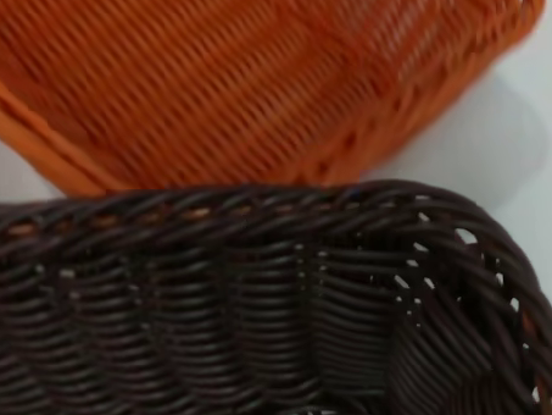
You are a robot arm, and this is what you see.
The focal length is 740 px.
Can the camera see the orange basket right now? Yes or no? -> Yes
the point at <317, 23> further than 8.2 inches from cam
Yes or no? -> Yes
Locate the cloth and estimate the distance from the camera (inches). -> Not in view
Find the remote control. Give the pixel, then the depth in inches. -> Remote control not found
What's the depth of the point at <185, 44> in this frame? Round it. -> 16 inches
